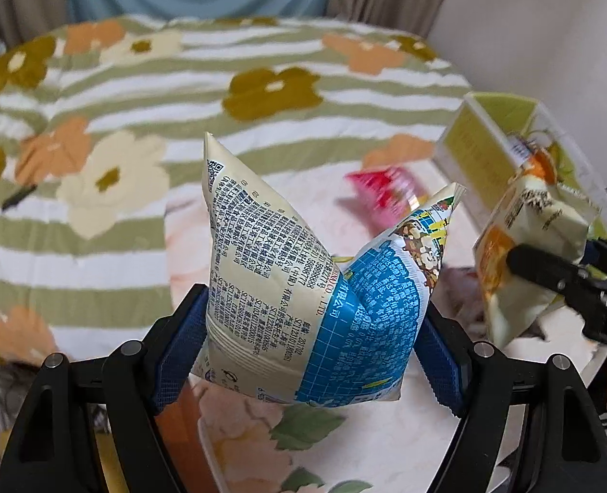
Q1. Depth reading at the striped flowered bedspread near [194, 77]?
Options: 65.0 centimetres | 38.7 centimetres | 23.0 centimetres
A1. 65.0 centimetres

Q2. Estimate the true distance between the point at [275, 268] and the striped flowered bedspread near [194, 77].
Options: 16.9 centimetres | 36.2 centimetres | 77.9 centimetres
A2. 77.9 centimetres

Q3. depth of the point at [275, 268]
Options: 4.2 centimetres | 7.6 centimetres
A3. 7.6 centimetres

Q4. In three-dimensional space, how far apart are the point at [419, 398] and the point at [154, 60]?
Options: 93.6 centimetres | 145.2 centimetres
A4. 93.6 centimetres

